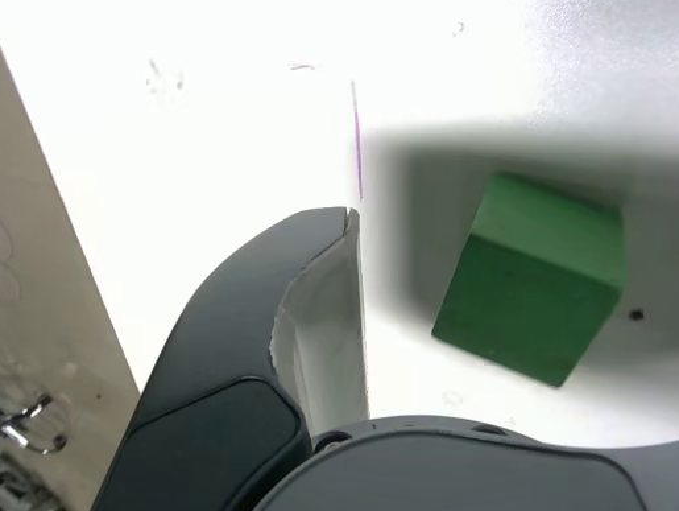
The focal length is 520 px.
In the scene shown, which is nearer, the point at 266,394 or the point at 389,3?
the point at 266,394

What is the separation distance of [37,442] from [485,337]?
3.131 meters

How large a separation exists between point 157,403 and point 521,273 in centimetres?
9.5

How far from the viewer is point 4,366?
2356mm

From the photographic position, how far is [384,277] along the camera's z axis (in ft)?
0.663

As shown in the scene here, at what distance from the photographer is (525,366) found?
5.75 inches

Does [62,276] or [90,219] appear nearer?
[90,219]

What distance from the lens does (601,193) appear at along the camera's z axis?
0.492ft

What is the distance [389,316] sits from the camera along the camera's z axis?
0.695 feet

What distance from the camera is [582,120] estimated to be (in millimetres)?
142

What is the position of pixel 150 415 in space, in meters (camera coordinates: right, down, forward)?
(-0.027, 0.022, 0.073)

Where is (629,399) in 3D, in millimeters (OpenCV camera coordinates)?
(108, 53, 186)

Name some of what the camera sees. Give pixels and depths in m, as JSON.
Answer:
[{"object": "green cube", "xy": [531, 275], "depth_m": 0.131}]

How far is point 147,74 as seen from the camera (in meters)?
0.195

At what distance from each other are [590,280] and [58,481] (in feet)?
11.276

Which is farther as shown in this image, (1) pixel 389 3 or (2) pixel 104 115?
(2) pixel 104 115

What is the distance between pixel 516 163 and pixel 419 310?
2.87 inches

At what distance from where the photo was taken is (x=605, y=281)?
125mm
